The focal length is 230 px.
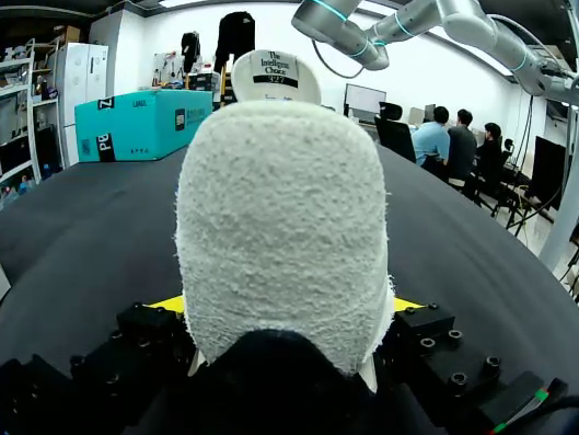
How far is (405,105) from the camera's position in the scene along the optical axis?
2891 millimetres

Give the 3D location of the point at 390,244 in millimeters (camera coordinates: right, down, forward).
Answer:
(107, 30, 230)

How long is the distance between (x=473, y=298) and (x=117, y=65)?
12.920 feet

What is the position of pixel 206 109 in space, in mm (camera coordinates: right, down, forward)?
(-277, -358, 674)

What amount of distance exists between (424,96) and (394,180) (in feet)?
11.52

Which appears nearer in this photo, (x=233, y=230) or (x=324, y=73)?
(x=233, y=230)

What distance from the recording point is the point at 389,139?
185.8 cm

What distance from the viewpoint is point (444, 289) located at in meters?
0.17

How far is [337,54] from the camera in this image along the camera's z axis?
258.7 centimetres

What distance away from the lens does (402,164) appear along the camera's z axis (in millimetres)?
590

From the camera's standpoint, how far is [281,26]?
94.23 inches

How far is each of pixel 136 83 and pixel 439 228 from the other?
4.10 meters

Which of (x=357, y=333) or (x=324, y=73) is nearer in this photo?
(x=357, y=333)

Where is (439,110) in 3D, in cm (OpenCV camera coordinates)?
(166.9, -116.1, 196.2)

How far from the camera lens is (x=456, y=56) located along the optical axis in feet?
7.87

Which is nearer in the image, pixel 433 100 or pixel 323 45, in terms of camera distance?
pixel 323 45

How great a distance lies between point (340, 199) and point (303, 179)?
1.0 cm

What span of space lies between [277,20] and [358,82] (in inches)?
58.26

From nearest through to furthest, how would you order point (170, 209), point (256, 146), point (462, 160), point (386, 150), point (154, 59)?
point (256, 146), point (170, 209), point (386, 150), point (462, 160), point (154, 59)

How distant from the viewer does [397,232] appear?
253 mm

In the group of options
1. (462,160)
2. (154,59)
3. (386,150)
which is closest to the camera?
(386,150)

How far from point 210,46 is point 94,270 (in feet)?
11.69

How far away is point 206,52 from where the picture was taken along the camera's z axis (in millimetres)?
2545
